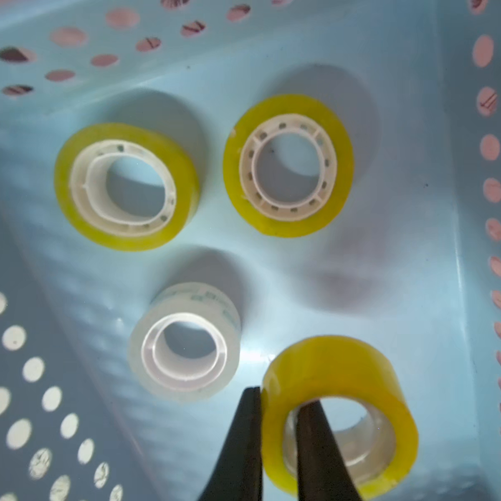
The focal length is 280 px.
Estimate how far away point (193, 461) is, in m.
0.164
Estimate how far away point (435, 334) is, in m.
0.147
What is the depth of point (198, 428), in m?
0.158
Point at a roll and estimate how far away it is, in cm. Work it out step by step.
Location: (102, 143)
Endpoints: (109, 247), (141, 128)
Apparent size = √((141 − 109)² + (247 − 128)²) = 123 px
Actual size ≈ 4.4 cm
Distance = focal length × actual size / apparent size = 280 × 4.4 / 123 = 10.0 cm
